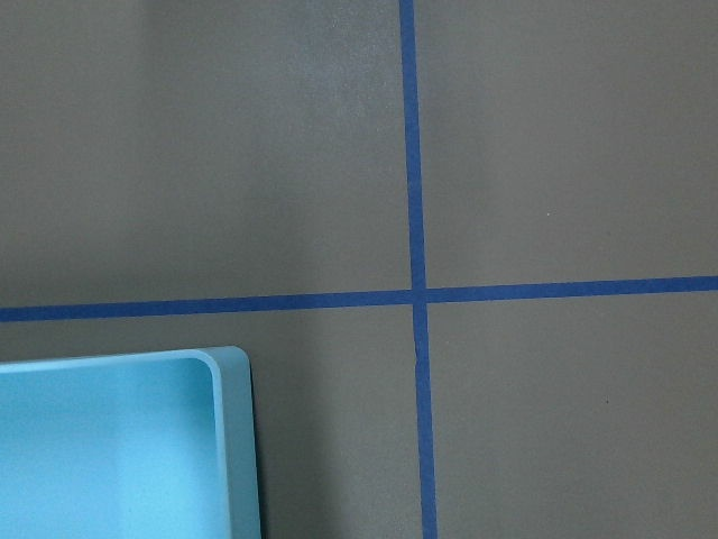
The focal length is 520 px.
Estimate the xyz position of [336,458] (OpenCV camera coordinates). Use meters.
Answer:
(-0.016, 0.135, 0.365)

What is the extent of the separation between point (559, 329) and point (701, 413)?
0.383ft

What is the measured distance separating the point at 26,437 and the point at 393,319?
271 mm

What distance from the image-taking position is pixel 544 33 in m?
0.373

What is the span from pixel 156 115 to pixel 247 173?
7.9cm

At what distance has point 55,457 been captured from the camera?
36.2 centimetres

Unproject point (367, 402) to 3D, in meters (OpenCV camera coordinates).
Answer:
(0.006, 0.095, 0.366)

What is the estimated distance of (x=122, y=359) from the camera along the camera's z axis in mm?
265

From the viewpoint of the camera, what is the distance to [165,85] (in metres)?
0.375

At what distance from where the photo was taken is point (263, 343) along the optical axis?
36.8 centimetres

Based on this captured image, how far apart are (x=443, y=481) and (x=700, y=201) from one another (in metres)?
0.270

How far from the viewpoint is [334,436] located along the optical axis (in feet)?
1.199

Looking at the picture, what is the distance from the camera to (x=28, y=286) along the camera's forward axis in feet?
1.216

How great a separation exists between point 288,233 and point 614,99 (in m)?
0.253

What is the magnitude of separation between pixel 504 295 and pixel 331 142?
0.165 metres

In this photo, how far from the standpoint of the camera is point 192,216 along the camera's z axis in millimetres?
371

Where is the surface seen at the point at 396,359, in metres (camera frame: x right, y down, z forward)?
(0.026, 0.065, 0.367)

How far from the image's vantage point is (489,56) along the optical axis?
37.3 centimetres
